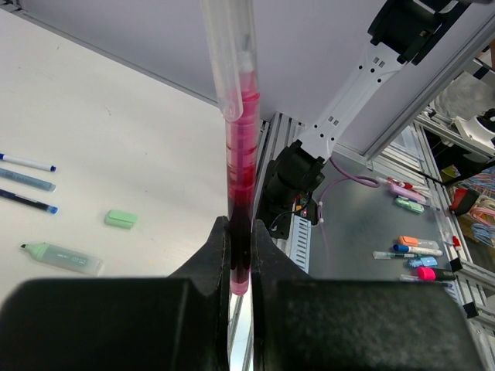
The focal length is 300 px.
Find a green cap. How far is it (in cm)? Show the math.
Position in the image: (122, 219)
Endpoints: (106, 216), (135, 222)
Size in pixels = √((135 - 106)² + (222 - 216)²) = 30 px
True size ≈ 4.4 cm
Depth = focal length × true size / size in pixels = 300 × 4.4 / 30 = 44.0 cm
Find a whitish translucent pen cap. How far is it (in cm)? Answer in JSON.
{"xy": [229, 22], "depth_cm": 6.6}
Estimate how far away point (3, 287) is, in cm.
36.3
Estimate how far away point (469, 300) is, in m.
0.664
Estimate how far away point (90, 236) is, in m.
0.441
